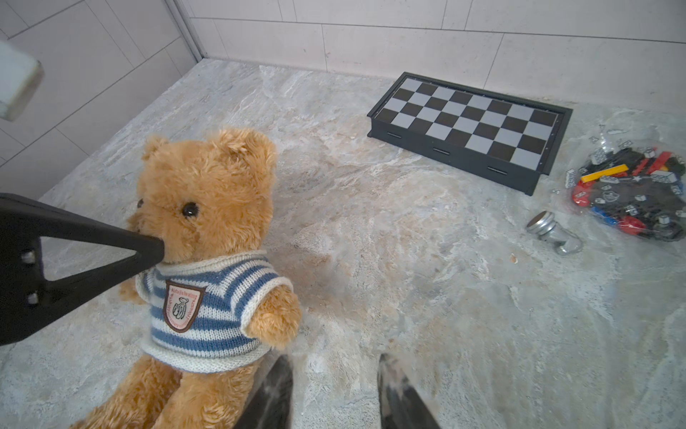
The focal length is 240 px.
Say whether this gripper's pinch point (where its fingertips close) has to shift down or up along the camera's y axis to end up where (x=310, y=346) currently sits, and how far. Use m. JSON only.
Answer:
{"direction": "down", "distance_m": 0.067}

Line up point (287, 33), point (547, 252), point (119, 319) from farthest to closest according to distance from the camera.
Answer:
1. point (287, 33)
2. point (119, 319)
3. point (547, 252)

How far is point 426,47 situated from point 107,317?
0.649 m

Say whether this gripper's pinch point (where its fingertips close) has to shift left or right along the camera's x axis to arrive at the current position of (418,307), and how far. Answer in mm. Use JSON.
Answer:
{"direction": "right", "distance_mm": 99}

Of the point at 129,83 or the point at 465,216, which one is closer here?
the point at 465,216

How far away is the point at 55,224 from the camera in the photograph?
12.8cm

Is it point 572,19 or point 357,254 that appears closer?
point 357,254

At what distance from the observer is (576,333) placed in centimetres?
23.6

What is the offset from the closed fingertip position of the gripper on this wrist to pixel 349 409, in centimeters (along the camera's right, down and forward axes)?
(2.0, 11.0, 13.7)

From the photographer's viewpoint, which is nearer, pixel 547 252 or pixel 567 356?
pixel 567 356

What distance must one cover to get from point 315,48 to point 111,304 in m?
0.587

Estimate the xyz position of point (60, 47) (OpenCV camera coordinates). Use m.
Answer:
(-0.533, -0.344, 0.479)

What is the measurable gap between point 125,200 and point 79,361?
243 mm

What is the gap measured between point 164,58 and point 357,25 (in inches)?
20.43

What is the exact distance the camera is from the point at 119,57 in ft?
1.830

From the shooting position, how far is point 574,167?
319 mm

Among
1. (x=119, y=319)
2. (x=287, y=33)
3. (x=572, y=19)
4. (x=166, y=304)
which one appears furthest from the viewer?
(x=287, y=33)

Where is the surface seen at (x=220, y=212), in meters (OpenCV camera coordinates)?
(-0.086, -0.014, 0.190)

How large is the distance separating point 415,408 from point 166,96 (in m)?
0.754

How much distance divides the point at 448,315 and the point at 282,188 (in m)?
0.282

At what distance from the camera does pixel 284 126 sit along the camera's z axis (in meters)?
0.462

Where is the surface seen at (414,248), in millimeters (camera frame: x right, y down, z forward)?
(106, 21, 303)

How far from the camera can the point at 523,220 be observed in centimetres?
30.1

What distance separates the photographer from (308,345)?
10.40 inches

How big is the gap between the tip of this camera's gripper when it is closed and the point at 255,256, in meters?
0.135

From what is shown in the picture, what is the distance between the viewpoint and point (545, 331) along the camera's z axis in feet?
0.789

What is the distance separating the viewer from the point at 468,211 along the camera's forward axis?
0.317 meters
